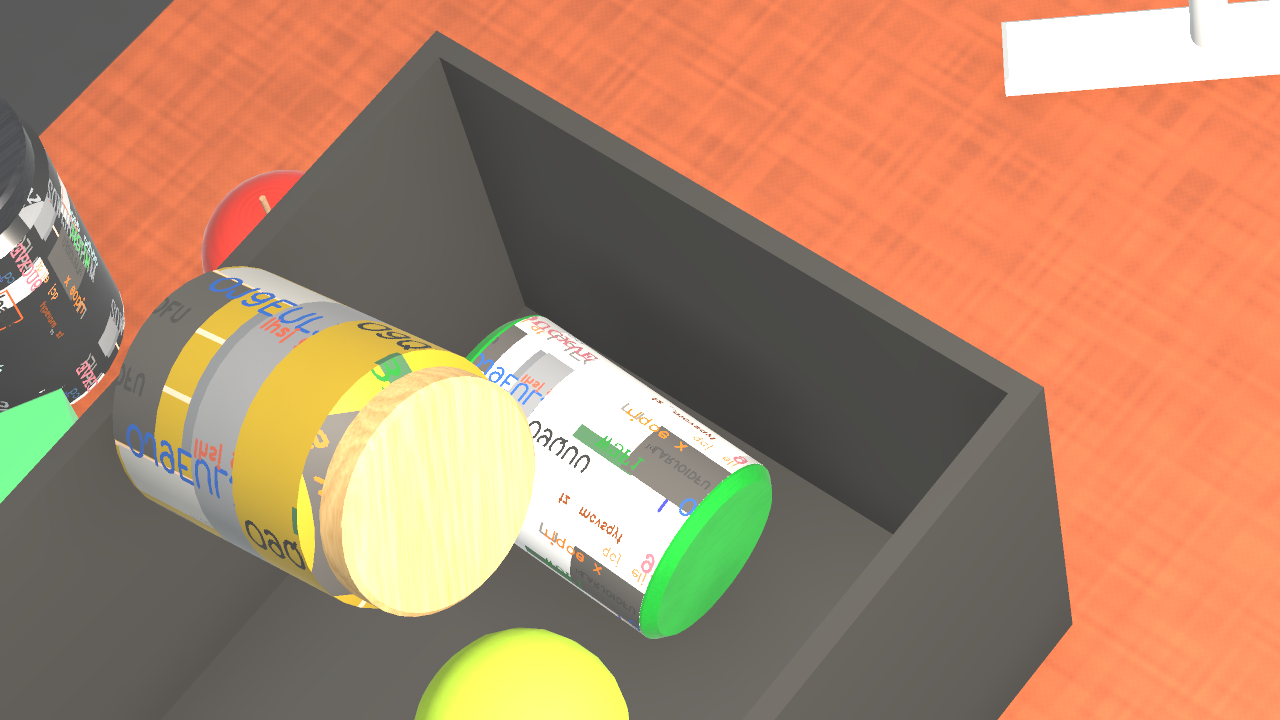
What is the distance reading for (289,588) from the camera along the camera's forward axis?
4.528 feet

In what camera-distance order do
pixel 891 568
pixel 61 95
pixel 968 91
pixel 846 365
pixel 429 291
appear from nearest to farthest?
pixel 891 568 < pixel 846 365 < pixel 429 291 < pixel 968 91 < pixel 61 95

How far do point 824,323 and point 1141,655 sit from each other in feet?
0.597

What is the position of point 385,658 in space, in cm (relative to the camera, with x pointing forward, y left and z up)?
(135.9, 9.4, -11.0)

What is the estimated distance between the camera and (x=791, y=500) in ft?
4.483

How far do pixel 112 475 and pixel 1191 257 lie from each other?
0.420 metres

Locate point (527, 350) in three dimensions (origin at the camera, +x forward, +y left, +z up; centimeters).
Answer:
(132.3, 4.0, 0.3)

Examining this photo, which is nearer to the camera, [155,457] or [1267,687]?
[155,457]

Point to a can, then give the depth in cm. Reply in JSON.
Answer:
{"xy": [625, 482], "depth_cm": 129.4}

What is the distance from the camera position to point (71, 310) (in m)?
1.398

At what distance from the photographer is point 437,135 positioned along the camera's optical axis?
1312 mm

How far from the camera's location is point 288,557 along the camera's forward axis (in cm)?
117.8

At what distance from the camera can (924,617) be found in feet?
3.935

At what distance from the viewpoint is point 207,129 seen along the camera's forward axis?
1.498 meters

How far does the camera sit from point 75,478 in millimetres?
1234

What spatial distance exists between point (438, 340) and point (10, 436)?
0.532 ft

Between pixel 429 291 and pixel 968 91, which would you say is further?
pixel 968 91

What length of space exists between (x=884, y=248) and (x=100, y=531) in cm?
33.5
